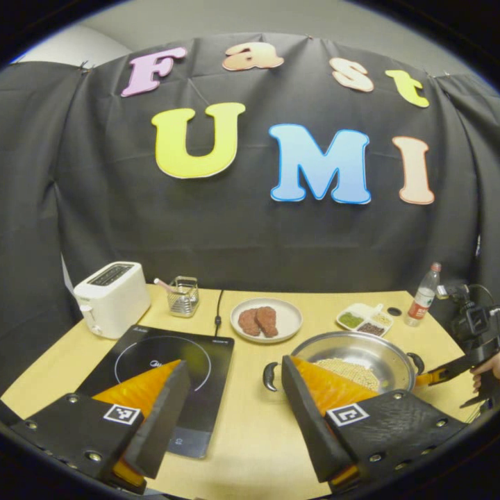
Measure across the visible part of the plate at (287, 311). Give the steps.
True span ~ 22.1 cm
Edges: (230, 320), (302, 320)
Apparent span = 302 - 230 = 72 px
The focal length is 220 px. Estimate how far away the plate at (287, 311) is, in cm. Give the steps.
Distance from the camera = focal length * true span / apparent span = 220 * 22.1 / 72 = 67.5 cm
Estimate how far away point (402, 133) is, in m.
0.577
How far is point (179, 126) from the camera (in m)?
0.674
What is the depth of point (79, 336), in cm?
51.7
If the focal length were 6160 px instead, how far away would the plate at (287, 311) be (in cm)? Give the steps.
Distance from the camera = focal length * true span / apparent span = 6160 * 22.1 / 72 = 1890.8 cm
